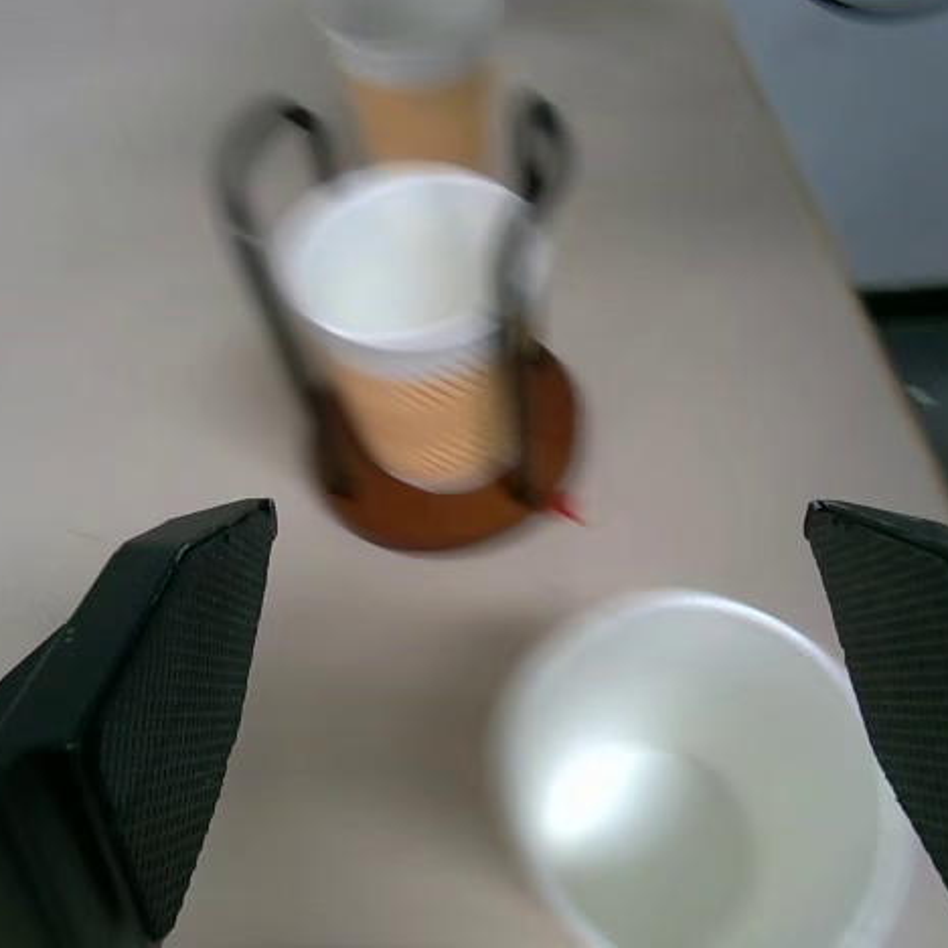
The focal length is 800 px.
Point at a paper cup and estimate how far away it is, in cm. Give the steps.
Location: (418, 122)
Endpoints: (338, 62), (494, 75)
Apparent span = sqrt((494 - 338)^2 + (75 - 62)^2) = 157 px
Physical span ≈ 6.4 cm
Distance from the camera = focal length * physical span / apparent span = 800 * 6.4 / 157 = 32.6 cm
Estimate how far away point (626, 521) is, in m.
0.266
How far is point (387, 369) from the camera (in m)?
0.224
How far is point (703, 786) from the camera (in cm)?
22.0
